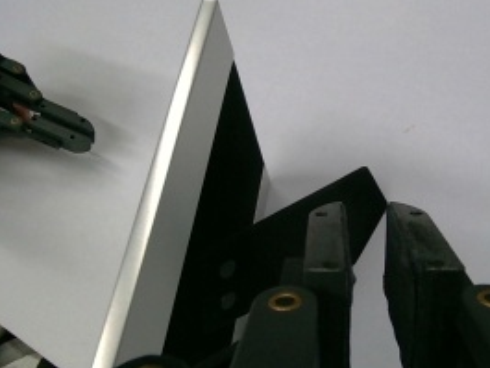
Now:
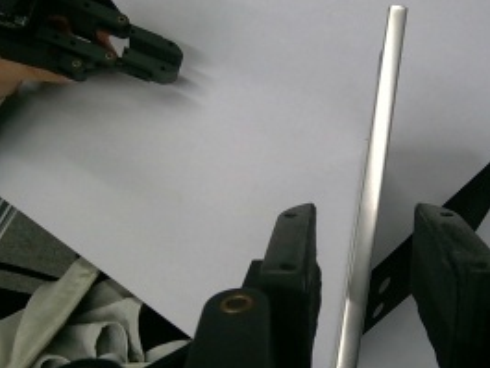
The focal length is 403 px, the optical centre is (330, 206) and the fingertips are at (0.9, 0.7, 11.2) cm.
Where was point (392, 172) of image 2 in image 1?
[284, 194]
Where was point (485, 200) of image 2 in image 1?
[370, 212]
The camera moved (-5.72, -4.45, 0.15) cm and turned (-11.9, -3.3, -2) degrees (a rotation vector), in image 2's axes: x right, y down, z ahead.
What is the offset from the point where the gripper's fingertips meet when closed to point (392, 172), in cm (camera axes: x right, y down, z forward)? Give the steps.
In image 1: (284, 194)
Lens distortion: small
Without the rotation = (284, 194) rotated by (11.9, 3.3, 2) degrees = (308, 107)
Disparity in x = 308 − 392 = -84 px
Pixels from centre = 308 − 330 = -22 px
Depth = (focal length × move right − pixels from centre × move ahead) / disparity = (403 × (-5.72) − (-22) × 0.15) / (-84) = (-2305.16 − (-3.3)) / (-84) = -2301.86 / (-84) = 27.4 cm
Right of the camera = (x − centre x) × depth / focal length = (392 − 330) × 27.4 / 403 = 4.2 cm
Down from the camera = (y − centre y) × depth / focal length = (172 − 206) × 27.4 / 403 = -2.3 cm
From the fingertips = (right, down, depth) − fingertips = (4.2, -2.3, 27.4) − (0.9, 0.7, 11.2) = (3.3, -3.0, 16.2) cm
Between the fingers? no
